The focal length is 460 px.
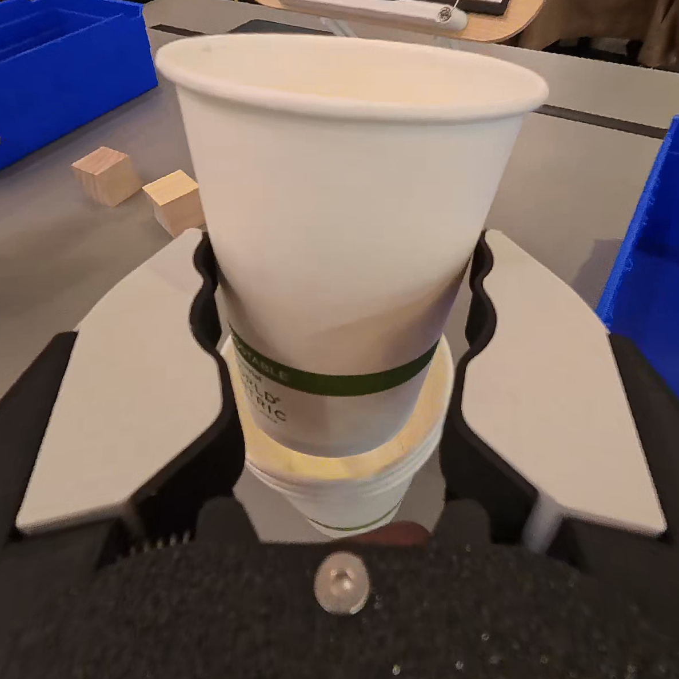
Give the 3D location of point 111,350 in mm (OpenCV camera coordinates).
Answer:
(-41, 1, 86)

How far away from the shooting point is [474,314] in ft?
0.341

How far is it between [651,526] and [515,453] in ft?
0.057

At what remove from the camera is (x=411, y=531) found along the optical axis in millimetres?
244

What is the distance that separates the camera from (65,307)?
1.225ft

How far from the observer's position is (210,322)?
101 mm

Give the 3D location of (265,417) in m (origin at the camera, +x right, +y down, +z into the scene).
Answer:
(-0.023, 0.022, 0.150)

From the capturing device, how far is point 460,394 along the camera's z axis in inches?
3.07

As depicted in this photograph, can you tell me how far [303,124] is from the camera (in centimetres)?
7.3

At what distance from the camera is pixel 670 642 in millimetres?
50

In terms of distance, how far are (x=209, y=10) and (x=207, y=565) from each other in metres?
1.004

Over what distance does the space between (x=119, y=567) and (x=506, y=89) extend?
0.357 feet

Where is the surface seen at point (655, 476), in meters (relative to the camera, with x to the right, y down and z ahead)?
(0.044, 0.018, 0.067)

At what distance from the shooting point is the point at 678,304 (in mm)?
332

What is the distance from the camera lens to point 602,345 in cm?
8.6
